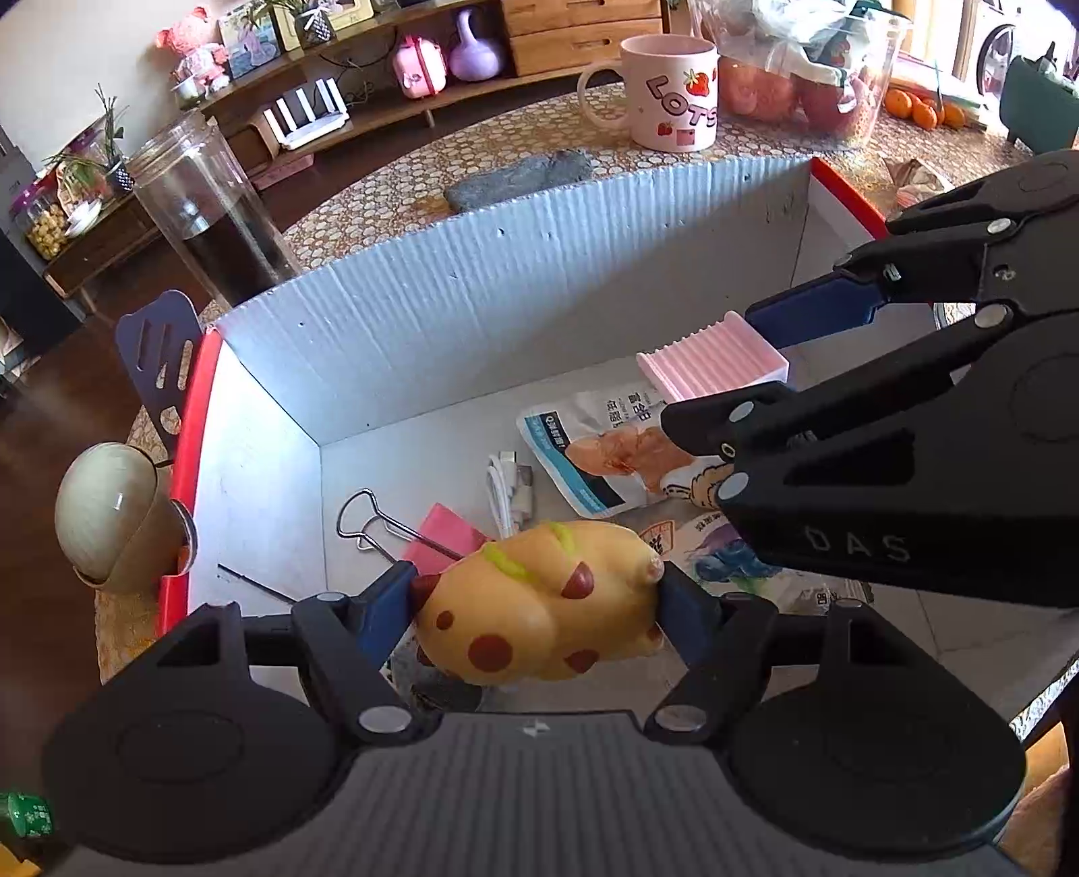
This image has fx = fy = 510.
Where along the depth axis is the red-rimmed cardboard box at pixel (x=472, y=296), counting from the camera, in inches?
8.2 inches
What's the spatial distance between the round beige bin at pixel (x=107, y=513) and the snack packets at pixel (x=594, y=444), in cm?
25.9 centimeters
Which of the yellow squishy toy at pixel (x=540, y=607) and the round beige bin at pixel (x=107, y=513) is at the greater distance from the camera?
the round beige bin
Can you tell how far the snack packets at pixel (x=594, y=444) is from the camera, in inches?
8.8 inches
